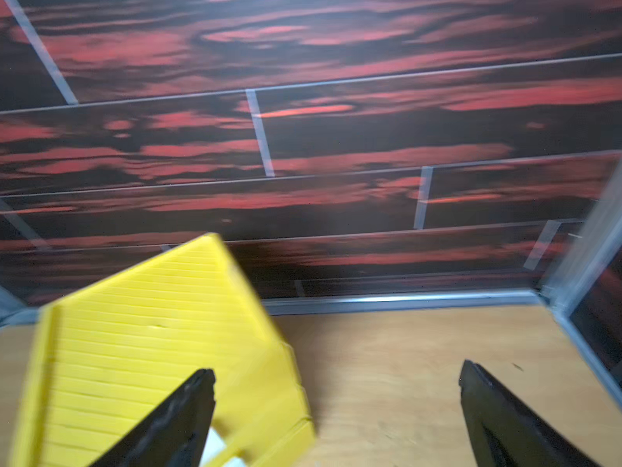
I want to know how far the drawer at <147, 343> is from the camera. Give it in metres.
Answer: ~0.252 metres
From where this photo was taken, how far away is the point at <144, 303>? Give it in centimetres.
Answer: ~28.9 centimetres
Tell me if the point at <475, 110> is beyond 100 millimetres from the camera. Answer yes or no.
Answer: yes
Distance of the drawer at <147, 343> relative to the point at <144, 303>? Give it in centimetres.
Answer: ~5.0 centimetres
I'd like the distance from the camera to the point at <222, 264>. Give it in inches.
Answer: ~12.3 inches
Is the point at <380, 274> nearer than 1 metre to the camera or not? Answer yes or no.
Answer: yes
